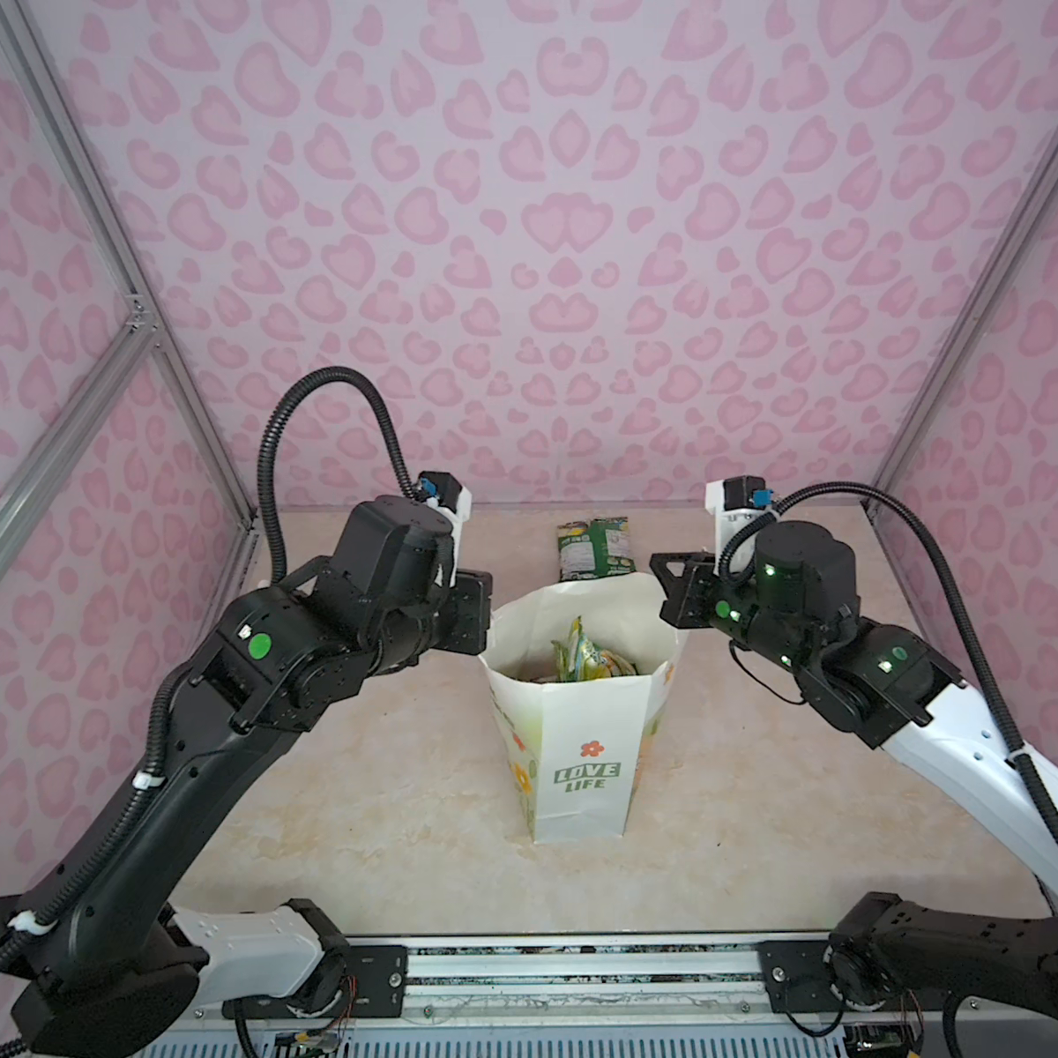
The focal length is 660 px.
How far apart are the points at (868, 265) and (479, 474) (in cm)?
68.2
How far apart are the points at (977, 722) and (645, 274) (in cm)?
72.5
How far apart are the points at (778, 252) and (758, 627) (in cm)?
62.5
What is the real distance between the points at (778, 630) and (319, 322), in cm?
79.3
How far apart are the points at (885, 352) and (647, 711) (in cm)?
74.9
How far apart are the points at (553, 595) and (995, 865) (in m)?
0.670
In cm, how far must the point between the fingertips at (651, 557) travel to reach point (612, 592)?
7.8
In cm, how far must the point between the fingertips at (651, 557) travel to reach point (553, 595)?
12.0
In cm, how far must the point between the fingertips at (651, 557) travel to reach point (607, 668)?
15.2
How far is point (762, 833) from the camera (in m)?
0.860
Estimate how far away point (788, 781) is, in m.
0.904
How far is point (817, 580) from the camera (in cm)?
48.1
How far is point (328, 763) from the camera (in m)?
0.919
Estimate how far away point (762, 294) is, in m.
0.969
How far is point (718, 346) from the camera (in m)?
1.028
